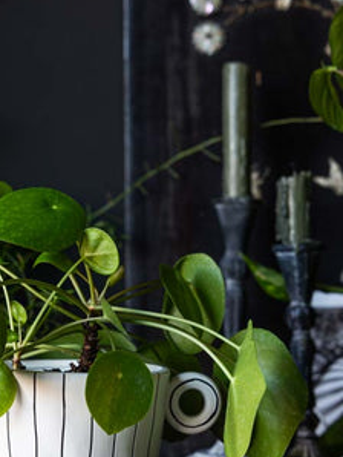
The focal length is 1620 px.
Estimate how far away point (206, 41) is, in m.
1.446
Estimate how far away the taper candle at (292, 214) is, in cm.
131.4
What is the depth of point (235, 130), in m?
1.351
